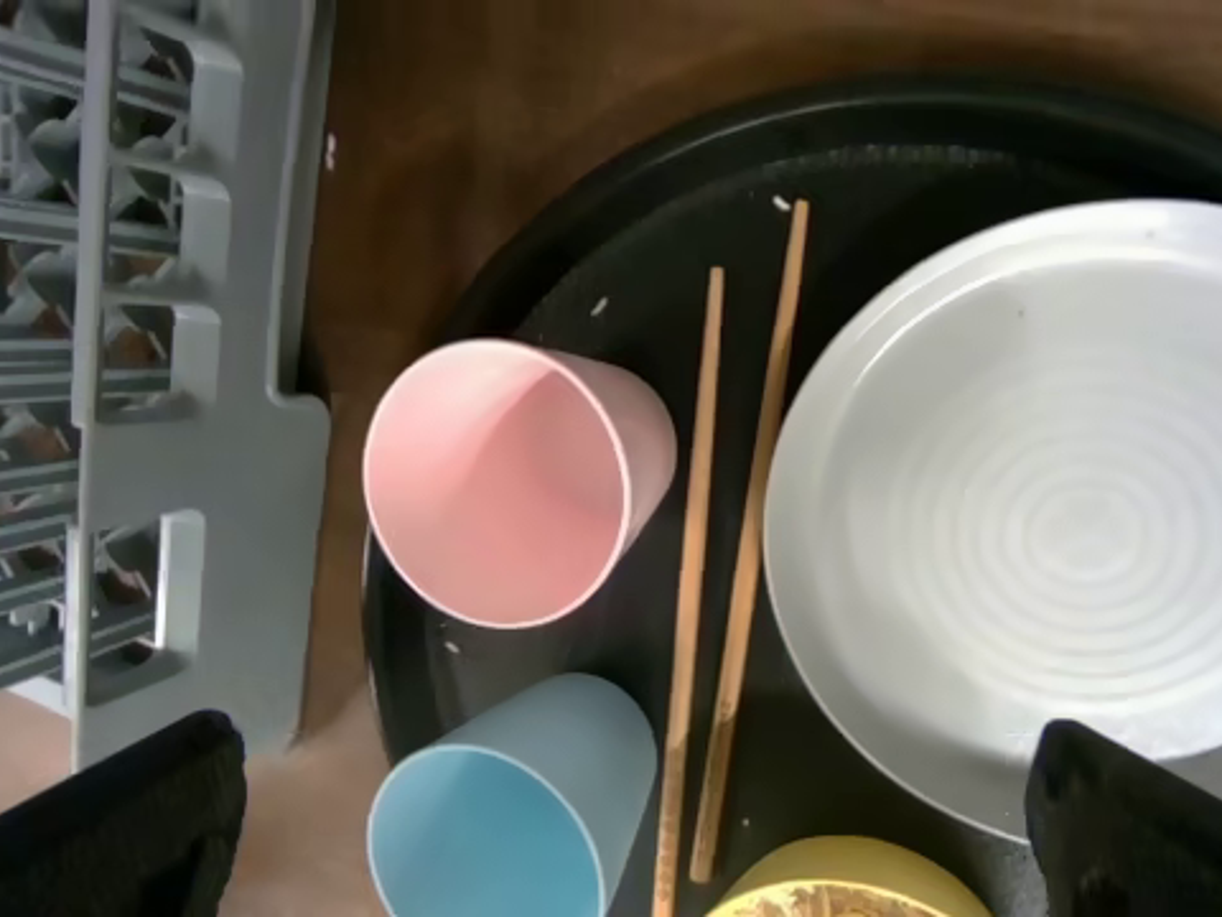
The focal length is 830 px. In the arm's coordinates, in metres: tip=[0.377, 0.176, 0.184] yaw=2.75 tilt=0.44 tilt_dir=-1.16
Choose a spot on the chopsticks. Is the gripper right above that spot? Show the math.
Chopsticks: at (696, 561)
Spot straight below the gripper: (814, 497)
Error right in the image: about -0.040 m
Error up in the image: about -0.026 m
Image right, in the arm's axes = (cos(yaw), sin(yaw)) = (cos(2.75), sin(2.75)) = (-0.924, 0.382)
Image up, in the arm's axes = (-sin(yaw), cos(yaw)) = (-0.382, -0.924)
Move = error right * image right + error up * image up = -0.040 * (-0.924, 0.382) + (-0.026) * (-0.382, -0.924) = (0.047, 0.009) m
Target = tip + move = (0.377, 0.176) + (0.047, 0.009) = (0.424, 0.185) m
Distance to move = sqrt(0.047^2 + 0.009^2) = 0.048 m
Lined up (within 0.02 m)? 0.048 >= 0.02, so no
